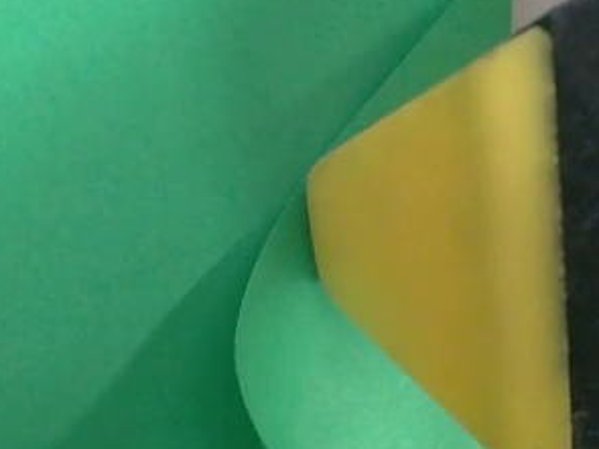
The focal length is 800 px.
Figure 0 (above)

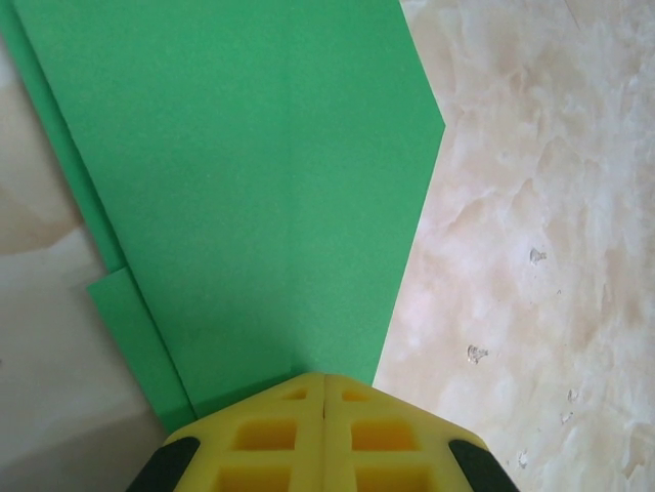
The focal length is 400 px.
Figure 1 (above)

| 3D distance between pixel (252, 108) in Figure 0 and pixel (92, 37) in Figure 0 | 1.8 centimetres |
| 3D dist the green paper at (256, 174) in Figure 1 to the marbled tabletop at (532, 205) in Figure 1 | 12.2 centimetres |
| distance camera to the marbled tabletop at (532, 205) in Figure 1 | 15.9 centimetres |
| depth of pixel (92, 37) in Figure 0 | 8.3 centimetres |
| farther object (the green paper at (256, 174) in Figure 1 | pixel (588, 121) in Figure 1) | pixel (588, 121) in Figure 1 |
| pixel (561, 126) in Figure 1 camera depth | 17.4 centimetres |
